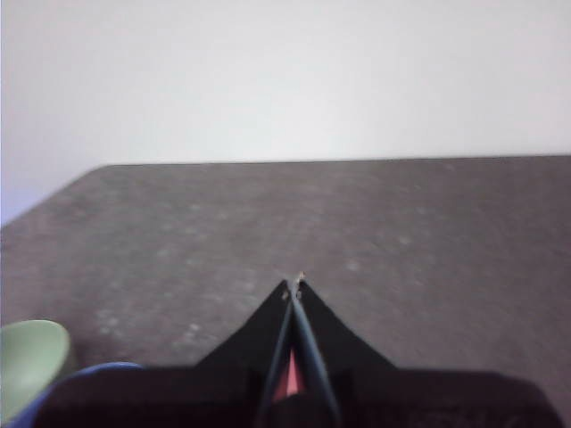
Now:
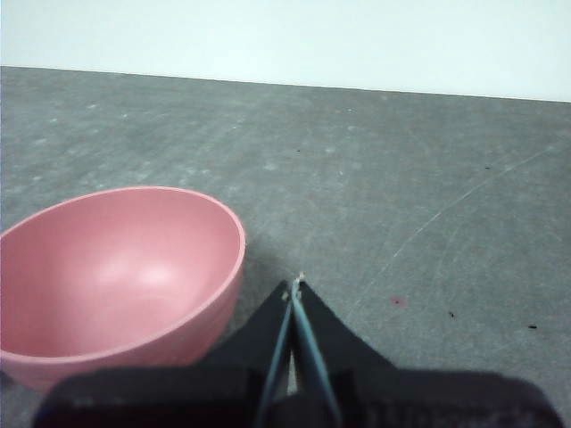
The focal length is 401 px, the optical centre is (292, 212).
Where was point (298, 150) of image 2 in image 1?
[375, 243]
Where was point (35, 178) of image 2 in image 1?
[166, 295]
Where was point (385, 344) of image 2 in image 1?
out of view
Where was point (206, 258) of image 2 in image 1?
hidden
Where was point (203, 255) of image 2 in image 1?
hidden
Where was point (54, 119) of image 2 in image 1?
[169, 226]
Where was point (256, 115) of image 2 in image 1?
[332, 203]
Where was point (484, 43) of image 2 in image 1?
[544, 106]
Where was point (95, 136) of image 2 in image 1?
[205, 243]
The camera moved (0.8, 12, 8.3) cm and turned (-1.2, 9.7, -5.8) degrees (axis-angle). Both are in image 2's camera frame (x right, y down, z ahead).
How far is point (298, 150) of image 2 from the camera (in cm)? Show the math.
Same point in image 1: (375, 243)
Lens distortion: small
Without the rotation = (375, 243) rotated by (1.2, -9.7, 5.8) degrees = (303, 239)
Disparity in y = 239 - 150 = 89 px
Pixels from centre = 239 - 212 = 27 px
Depth = (focal length × move down - pixels from centre × move ahead) / disparity = (401 × 12 - 27 × 8.3) / 89 = (4812 - 224.1) / 89 = 4587.9 / 89 = 51.5 cm
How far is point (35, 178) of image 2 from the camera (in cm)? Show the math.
Same point in image 1: (166, 295)
Lens distortion: small
Without the rotation = (166, 295) rotated by (1.2, -9.7, 5.8) degrees = (79, 274)
Disparity in y = 274 - 178 = 96 px
Pixels from centre = 274 - 212 = 62 px
Depth = (focal length × move down - pixels from centre × move ahead) / disparity = (401 × 12 - 62 × 8.3) / 96 = (4812 - 514.6) / 96 = 4297.4 / 96 = 44.8 cm
